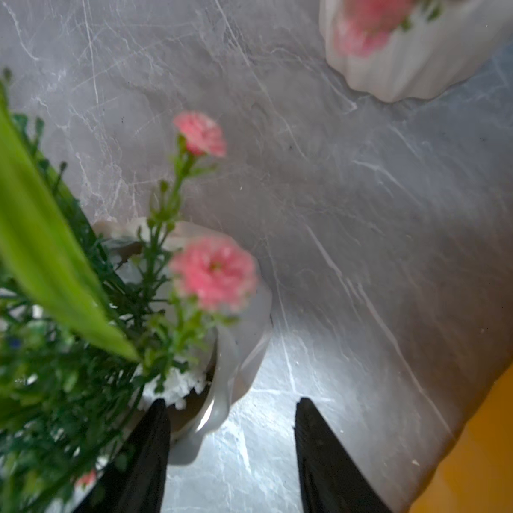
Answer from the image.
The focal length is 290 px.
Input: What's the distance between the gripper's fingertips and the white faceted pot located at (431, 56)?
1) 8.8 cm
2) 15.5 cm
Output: 2
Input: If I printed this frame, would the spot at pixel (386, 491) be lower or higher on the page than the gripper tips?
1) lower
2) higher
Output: 1
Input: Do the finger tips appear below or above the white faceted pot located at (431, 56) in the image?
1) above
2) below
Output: 2
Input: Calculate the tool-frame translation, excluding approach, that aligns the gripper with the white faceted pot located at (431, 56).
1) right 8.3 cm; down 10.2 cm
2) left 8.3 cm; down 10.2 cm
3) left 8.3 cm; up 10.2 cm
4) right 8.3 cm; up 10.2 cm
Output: 4
